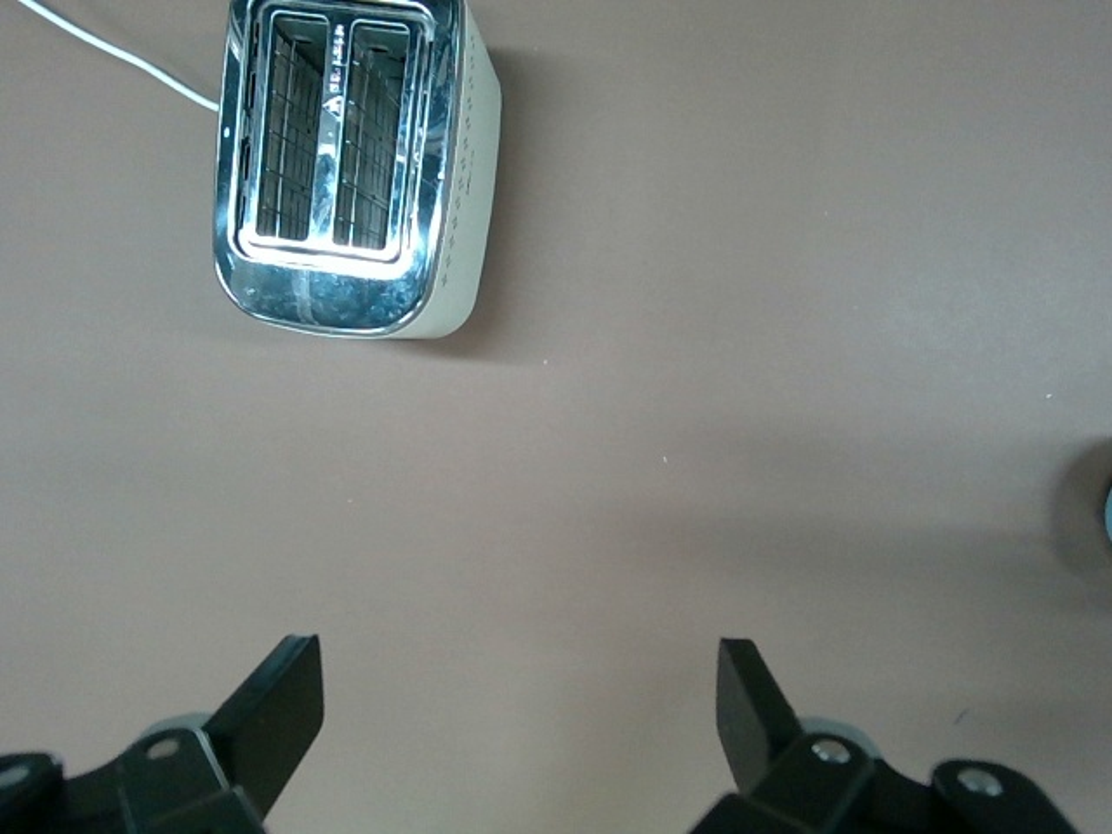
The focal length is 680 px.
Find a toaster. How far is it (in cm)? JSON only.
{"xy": [360, 108], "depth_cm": 45.5}
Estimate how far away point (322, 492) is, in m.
0.645
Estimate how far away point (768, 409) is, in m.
0.608
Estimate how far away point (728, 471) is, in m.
0.618
